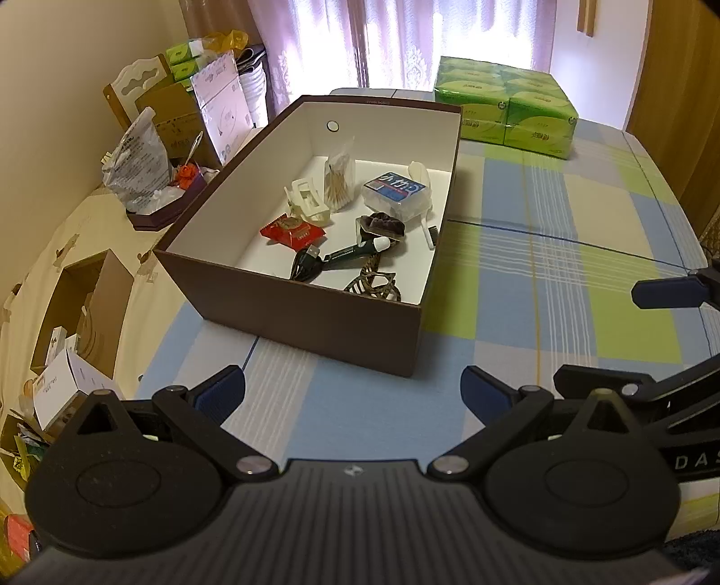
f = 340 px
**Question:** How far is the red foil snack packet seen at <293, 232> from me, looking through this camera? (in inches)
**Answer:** around 16 in

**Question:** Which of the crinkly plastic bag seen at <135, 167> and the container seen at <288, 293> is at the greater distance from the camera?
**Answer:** the crinkly plastic bag

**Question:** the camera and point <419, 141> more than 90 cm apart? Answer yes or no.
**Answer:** no

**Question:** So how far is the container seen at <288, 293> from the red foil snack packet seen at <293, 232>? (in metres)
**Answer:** around 0.16 m

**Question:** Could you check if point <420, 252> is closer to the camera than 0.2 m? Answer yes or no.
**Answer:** no

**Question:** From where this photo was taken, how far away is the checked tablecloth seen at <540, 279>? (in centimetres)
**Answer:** around 36 cm

